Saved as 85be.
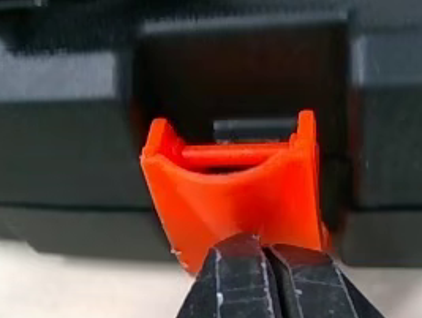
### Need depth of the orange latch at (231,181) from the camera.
Maybe 10.8 cm.

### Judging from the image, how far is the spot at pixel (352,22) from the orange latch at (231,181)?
The distance is about 3.2 cm.

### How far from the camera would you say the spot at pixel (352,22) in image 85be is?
It's about 10.0 cm away.

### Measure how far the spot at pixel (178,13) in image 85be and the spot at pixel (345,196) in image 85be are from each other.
Approximately 4.5 cm.

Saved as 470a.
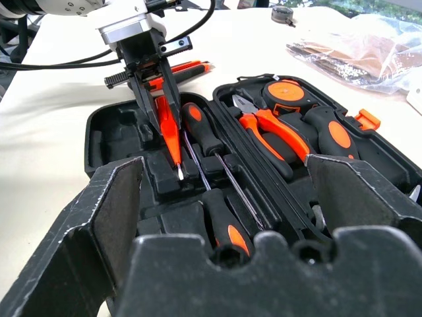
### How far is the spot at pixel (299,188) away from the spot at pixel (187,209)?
~10.3 cm

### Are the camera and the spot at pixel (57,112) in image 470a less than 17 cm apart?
No

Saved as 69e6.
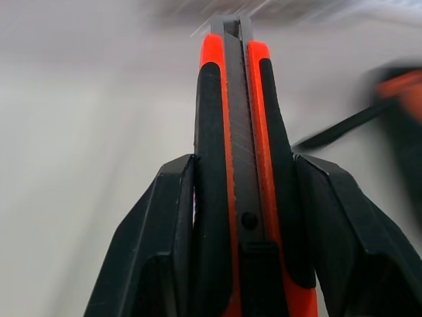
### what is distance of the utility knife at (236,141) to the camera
Somewhere near 9.9 cm.

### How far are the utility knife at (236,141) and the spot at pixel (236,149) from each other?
About 0.3 cm apart.

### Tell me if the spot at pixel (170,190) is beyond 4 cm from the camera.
Yes

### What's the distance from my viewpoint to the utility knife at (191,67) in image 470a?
Approximately 43.1 cm.

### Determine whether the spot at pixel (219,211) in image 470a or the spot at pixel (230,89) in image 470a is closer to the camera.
the spot at pixel (219,211) in image 470a

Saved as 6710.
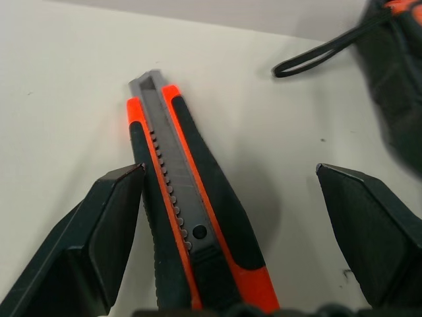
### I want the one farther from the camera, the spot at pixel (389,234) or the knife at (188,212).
the knife at (188,212)

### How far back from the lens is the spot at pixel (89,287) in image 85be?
Depth: 14.9 cm.

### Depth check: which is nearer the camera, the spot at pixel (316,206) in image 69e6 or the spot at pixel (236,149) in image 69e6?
Closer: the spot at pixel (316,206) in image 69e6

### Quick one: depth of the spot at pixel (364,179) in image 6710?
Its depth is about 7.6 cm.

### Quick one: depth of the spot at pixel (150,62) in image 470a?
Roughly 26.3 cm.

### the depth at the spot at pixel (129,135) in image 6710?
The depth is 11.7 cm.

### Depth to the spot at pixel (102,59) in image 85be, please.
10.9 cm, roughly.

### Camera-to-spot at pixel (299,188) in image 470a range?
Around 23.7 cm.

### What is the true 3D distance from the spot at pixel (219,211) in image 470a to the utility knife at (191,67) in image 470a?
Just about 29.2 cm.

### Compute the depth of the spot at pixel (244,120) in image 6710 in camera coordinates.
I'd say 13.4 cm.

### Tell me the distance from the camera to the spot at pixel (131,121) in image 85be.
It's 11.0 cm away.

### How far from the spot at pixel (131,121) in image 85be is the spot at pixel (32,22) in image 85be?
I'd say 2.7 cm.

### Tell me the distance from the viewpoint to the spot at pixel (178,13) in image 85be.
10.9 cm or so.

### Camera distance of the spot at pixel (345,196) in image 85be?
About 11.7 cm from the camera.

